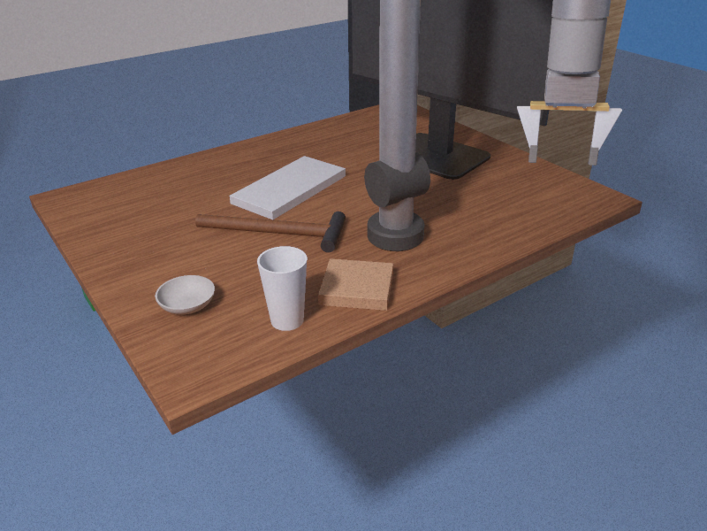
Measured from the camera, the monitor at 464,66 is 1.4 metres away.
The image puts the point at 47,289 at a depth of 2.6 metres.
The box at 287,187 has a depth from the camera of 1.4 metres.
